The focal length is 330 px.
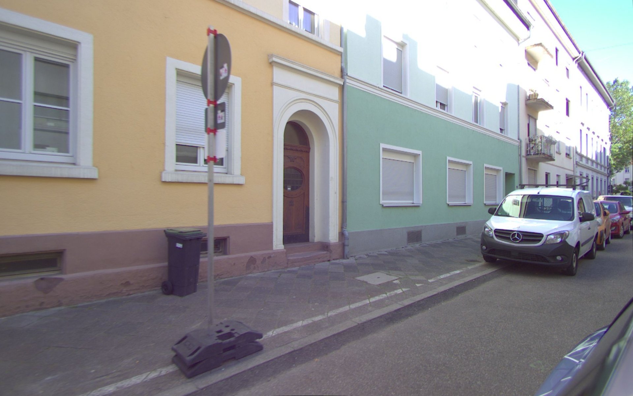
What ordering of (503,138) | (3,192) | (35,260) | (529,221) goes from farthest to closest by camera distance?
(503,138) > (529,221) > (35,260) > (3,192)

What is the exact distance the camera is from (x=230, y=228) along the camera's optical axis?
5869mm

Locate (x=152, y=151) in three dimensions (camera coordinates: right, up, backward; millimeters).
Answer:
(-2491, 636, -5103)

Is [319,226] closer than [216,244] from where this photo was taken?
No

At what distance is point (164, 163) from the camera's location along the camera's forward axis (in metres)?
8.22

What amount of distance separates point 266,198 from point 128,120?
2685 millimetres

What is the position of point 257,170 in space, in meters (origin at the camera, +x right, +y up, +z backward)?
(-1.06, 0.44, -6.35)

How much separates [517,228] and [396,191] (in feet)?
11.4

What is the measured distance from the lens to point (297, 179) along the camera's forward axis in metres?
7.81

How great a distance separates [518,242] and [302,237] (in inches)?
180

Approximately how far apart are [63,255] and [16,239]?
56 cm

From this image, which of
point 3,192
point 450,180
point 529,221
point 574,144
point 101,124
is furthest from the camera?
point 574,144

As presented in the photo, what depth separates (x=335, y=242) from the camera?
7.61m

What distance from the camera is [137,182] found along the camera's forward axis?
16.2 feet

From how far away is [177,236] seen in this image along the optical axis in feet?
15.8

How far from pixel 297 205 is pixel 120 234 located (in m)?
3.85

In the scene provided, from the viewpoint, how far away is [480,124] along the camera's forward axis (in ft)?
44.0

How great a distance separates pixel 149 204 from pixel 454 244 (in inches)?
345

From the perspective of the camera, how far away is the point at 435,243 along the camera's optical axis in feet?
33.2

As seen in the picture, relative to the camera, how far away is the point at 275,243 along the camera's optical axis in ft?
21.5

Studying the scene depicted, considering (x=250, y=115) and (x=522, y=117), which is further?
(x=522, y=117)

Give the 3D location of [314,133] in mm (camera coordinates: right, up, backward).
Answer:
(56, 1396, -7804)

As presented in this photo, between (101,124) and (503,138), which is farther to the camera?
(503,138)
